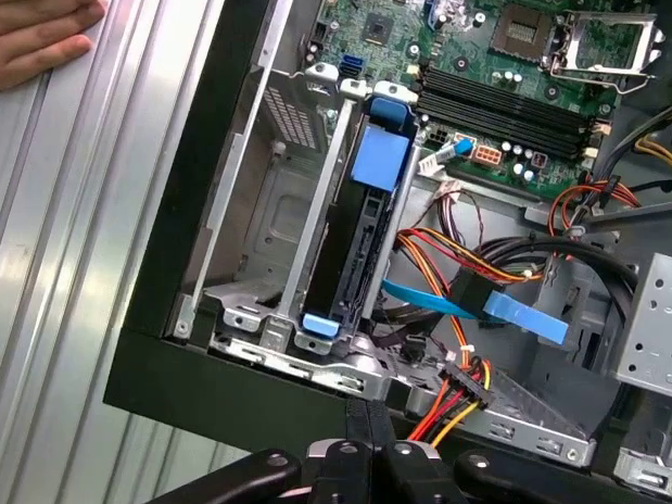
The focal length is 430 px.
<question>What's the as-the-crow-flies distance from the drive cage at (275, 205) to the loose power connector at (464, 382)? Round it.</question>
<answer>about 22 cm</answer>
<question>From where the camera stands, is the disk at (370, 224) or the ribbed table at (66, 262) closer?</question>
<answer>the disk</answer>
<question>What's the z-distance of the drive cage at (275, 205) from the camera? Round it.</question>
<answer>about 36 cm</answer>
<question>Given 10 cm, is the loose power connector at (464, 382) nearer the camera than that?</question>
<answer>no</answer>
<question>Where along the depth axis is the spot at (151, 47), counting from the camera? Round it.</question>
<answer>about 37 cm</answer>
